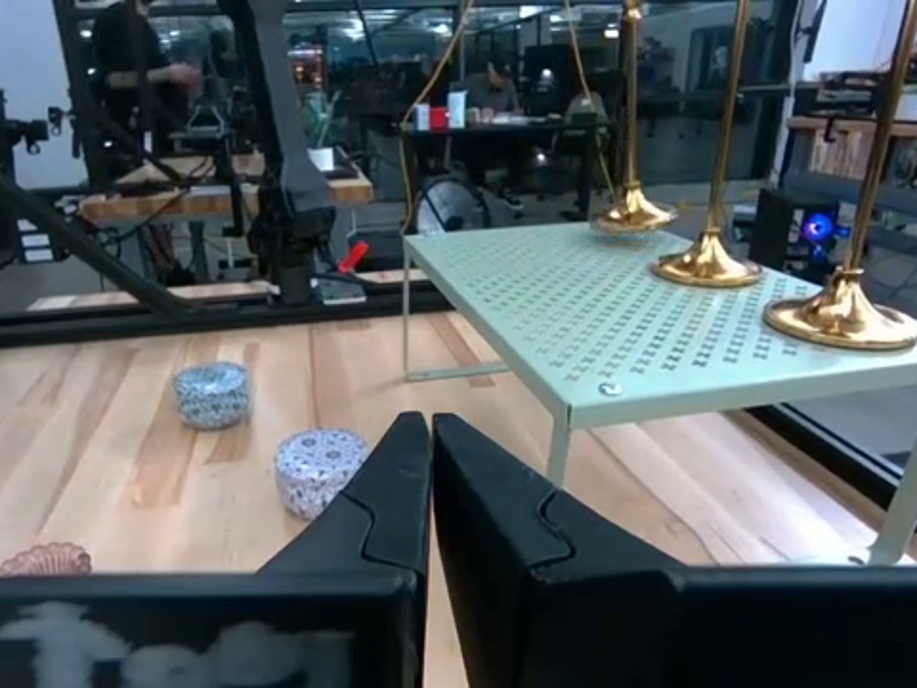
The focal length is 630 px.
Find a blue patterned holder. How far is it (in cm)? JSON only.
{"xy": [213, 385], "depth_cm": 51.2}
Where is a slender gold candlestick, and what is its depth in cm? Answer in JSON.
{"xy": [703, 266], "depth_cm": 40.1}
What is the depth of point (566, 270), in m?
0.436
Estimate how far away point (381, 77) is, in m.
3.939
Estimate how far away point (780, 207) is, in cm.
323.4
